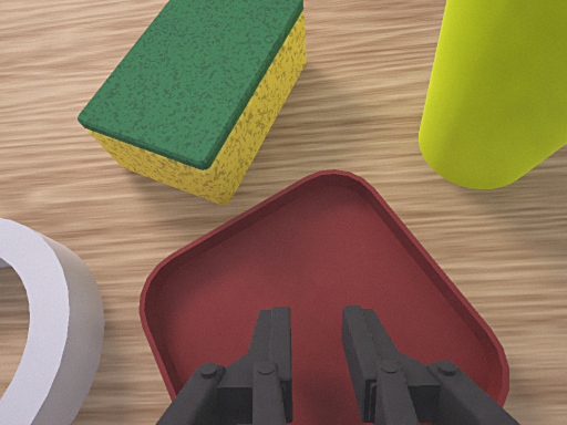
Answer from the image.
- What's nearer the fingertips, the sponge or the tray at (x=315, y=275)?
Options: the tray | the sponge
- the tray
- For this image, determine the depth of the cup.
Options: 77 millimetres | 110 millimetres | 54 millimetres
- 110 millimetres
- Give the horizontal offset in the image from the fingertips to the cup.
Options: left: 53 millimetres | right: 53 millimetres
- right: 53 millimetres
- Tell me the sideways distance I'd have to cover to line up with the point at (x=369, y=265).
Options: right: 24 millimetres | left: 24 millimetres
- right: 24 millimetres
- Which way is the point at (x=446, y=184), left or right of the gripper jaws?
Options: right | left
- right
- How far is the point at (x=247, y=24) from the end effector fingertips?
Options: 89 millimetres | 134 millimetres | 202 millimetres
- 134 millimetres
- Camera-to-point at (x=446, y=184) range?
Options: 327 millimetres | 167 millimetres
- 167 millimetres
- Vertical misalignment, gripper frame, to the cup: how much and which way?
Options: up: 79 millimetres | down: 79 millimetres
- up: 79 millimetres
